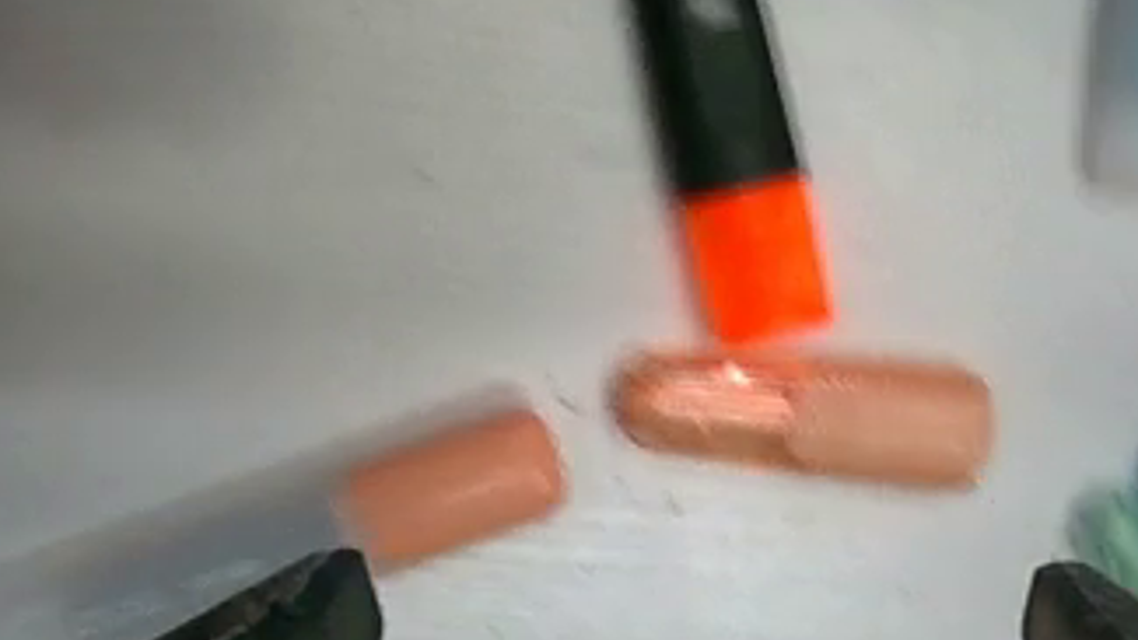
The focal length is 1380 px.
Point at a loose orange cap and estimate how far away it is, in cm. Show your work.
Position in the image: (800, 414)
Edge pixels: (613, 386), (992, 434)
Size in the image = √((992 − 613)² + (434 − 386)²) = 382 px
True size ≈ 8.5 cm
Depth = focal length × true size / size in the image = 1380 × 8.5 / 382 = 30.7 cm
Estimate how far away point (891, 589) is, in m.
0.32
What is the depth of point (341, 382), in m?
0.28
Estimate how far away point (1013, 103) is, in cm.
30.9
